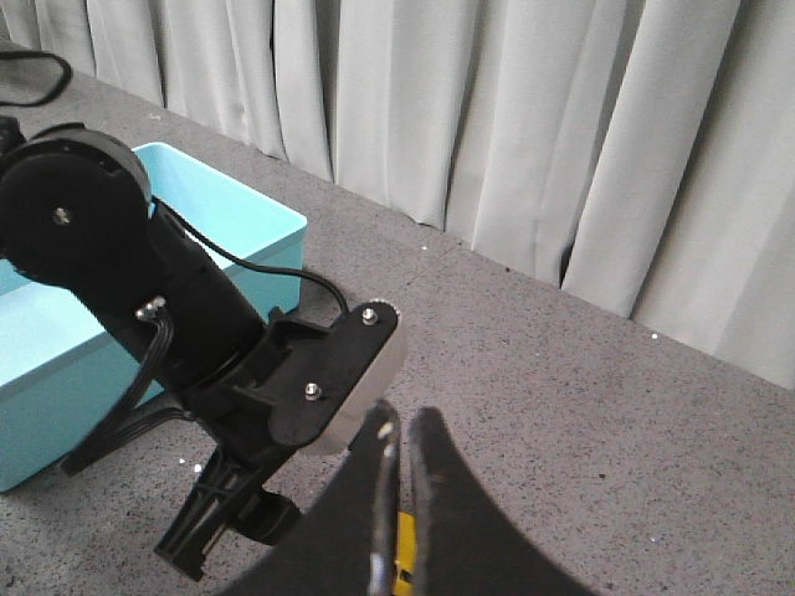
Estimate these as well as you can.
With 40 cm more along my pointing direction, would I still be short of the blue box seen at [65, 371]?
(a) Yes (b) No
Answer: b
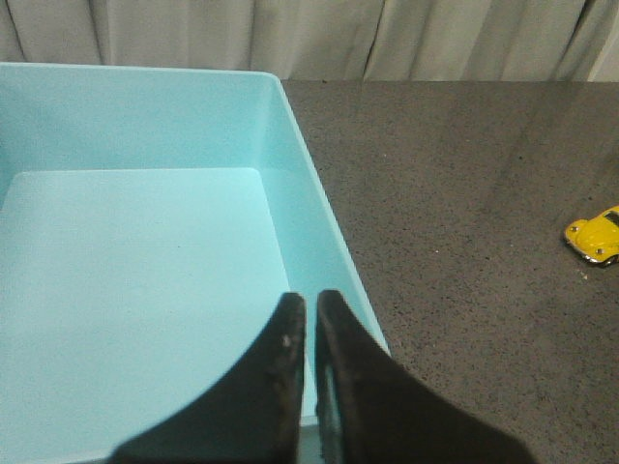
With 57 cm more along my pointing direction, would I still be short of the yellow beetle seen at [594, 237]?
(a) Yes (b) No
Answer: b
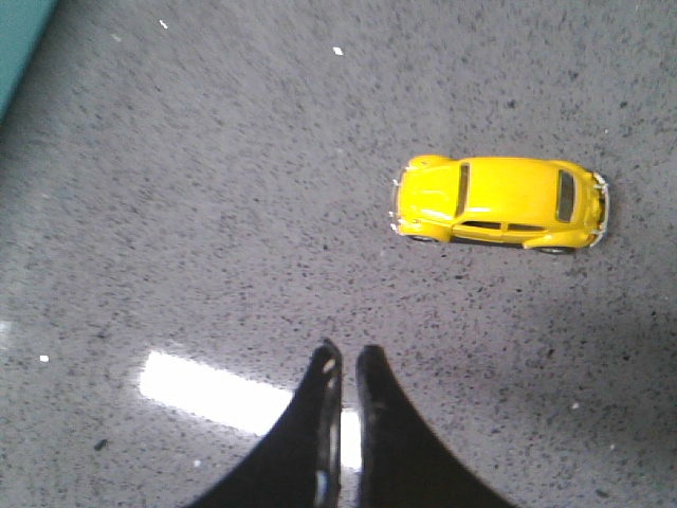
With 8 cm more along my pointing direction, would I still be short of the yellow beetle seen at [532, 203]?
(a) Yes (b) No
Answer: a
